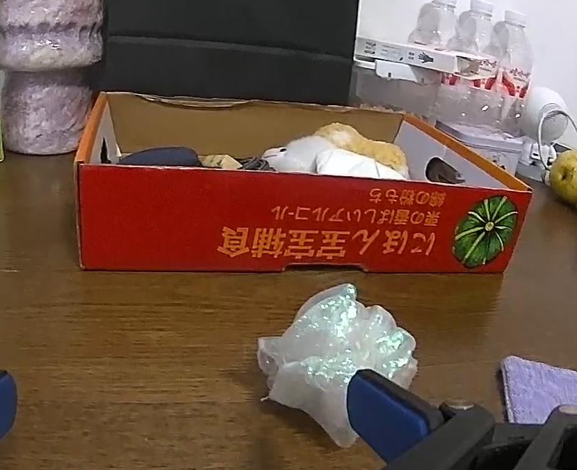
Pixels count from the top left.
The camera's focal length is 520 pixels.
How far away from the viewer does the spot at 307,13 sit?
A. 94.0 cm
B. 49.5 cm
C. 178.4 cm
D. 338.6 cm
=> B. 49.5 cm
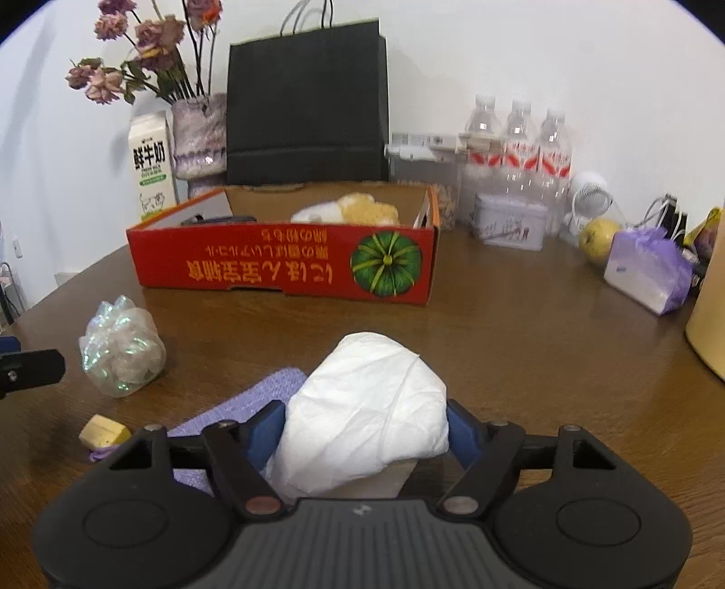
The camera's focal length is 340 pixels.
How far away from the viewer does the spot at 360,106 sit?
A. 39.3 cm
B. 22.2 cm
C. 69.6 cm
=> A. 39.3 cm
